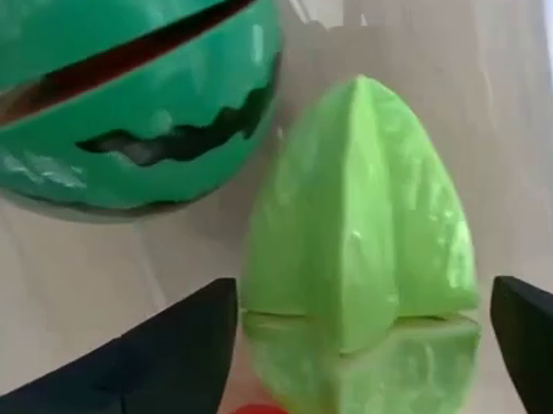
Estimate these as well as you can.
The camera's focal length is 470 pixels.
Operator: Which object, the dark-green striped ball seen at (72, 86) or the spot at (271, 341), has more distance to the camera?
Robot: the spot at (271, 341)
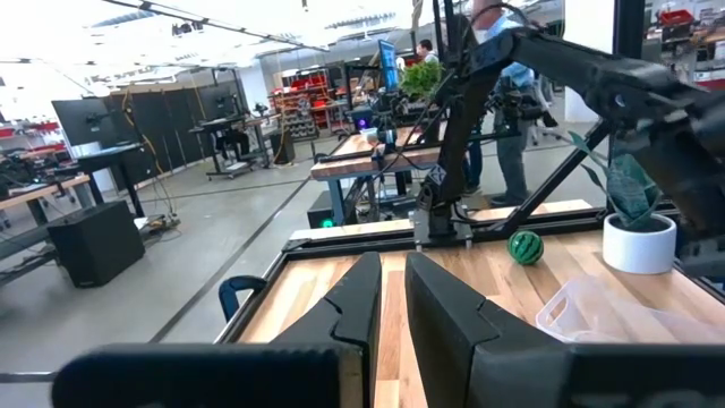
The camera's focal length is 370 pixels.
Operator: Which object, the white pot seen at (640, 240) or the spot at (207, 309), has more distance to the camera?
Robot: the spot at (207, 309)
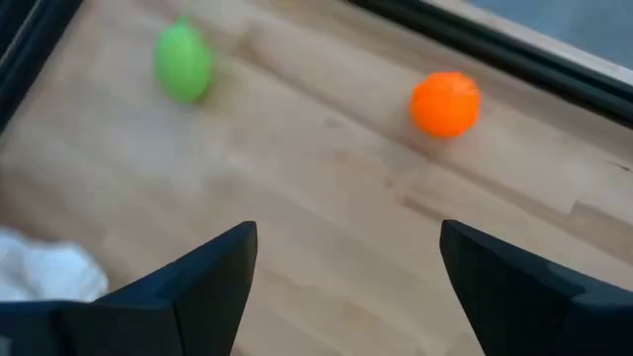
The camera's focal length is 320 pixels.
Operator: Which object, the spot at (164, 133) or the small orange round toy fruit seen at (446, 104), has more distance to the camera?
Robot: the spot at (164, 133)
